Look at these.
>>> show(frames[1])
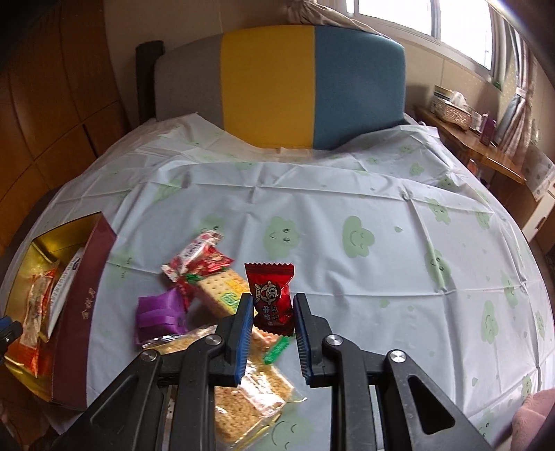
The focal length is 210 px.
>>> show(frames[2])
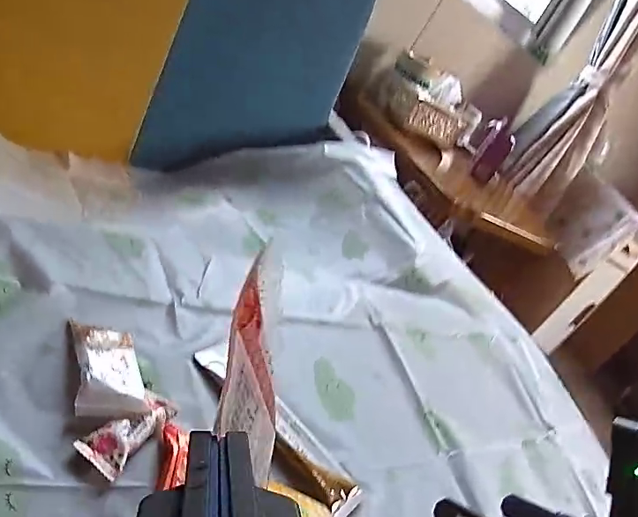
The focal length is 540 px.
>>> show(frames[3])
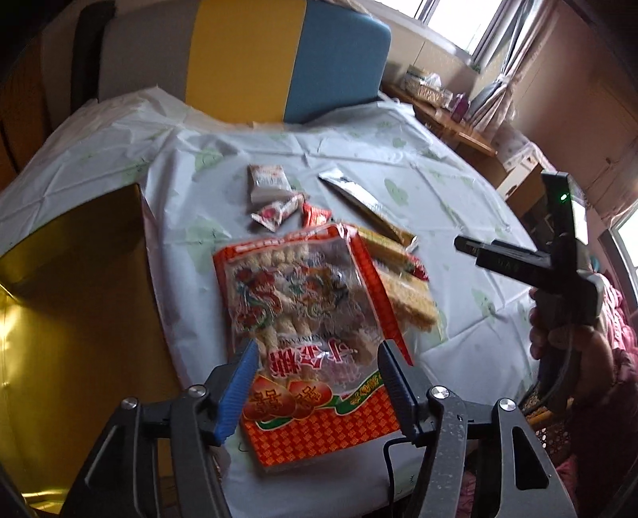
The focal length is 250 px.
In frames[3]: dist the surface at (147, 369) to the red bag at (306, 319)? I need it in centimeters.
14.2 cm
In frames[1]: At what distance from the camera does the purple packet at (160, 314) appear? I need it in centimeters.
17.2 cm
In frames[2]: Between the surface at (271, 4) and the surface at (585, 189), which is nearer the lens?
the surface at (271, 4)
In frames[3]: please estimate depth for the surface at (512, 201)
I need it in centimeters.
172.4 cm
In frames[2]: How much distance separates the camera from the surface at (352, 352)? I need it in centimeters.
54.8 cm
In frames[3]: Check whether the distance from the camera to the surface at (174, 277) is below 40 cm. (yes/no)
yes
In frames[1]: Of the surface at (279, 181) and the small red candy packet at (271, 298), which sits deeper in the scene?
the surface at (279, 181)
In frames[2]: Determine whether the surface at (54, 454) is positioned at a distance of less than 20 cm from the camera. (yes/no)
no
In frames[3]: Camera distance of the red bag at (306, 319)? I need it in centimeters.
18.7 cm
